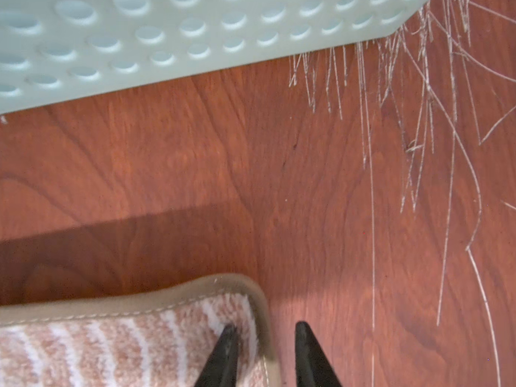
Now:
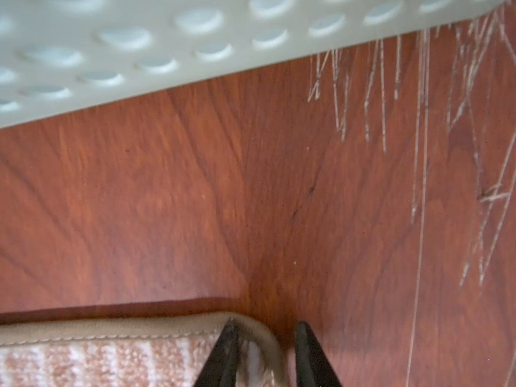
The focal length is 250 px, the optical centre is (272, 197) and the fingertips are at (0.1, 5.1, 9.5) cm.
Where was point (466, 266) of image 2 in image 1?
[403, 198]
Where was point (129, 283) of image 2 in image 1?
[160, 222]
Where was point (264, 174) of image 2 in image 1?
[261, 136]
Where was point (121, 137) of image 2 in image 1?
[157, 110]
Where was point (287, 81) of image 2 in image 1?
[274, 73]
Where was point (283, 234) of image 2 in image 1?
[277, 179]
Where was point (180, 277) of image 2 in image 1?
[200, 215]
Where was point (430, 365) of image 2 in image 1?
[388, 274]
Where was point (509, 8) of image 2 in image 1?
[406, 33]
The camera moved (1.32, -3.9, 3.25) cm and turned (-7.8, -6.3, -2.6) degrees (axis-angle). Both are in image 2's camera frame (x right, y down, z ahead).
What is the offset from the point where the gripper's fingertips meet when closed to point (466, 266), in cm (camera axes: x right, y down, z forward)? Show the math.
Same point in image 1: (403, 198)
Lens distortion: small
Without the rotation = (403, 198) rotated by (7.8, 6.3, 2.6) degrees = (442, 170)
Parallax in y = 170 − 266 = -96 px
Pixels from centre = 170 − 197 = -27 px
Depth = (focal length × move down − pixels from centre × move ahead) ÷ parallax = (250 × (-3.9) − (-27) × 3.25) ÷ (-96) = (-975 − (-87.75)) ÷ (-96) = -887.25 ÷ (-96) = 9.2 cm
Right of the camera ≈ 7.2 cm
Down from the camera ≈ 2.4 cm
From the fingertips = (right, down, depth) − fingertips = (7.2, 2.4, 9.2) − (0.1, 5.1, 9.5) = (7.1, -2.7, -0.3) cm
Between the fingers? no
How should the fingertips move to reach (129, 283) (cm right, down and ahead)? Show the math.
Same point in image 1: (160, 222)
Lens distortion: small
Without the rotation = (160, 222) rotated by (7.8, 6.3, 2.6) degrees = (192, 183)
Parallax in y = 183 − 283 = -100 px
Pixels from centre = 183 − 197 = -14 px
Depth = (focal length × move down − pixels from centre × move ahead) ÷ parallax = (250 × (-3.9) − (-14) × 3.25) ÷ (-100) = (-975 − (-45.5)) ÷ (-100) = -929.5 ÷ (-100) = 9.3 cm
Right of the camera ≈ -5.3 cm
Down from the camera ≈ 3.0 cm
From the fingertips = (right, down, depth) − fingertips = (-5.3, 3.0, 9.3) − (0.1, 5.1, 9.5) = (-5.4, -2.1, -0.2) cm
Between the fingers? no
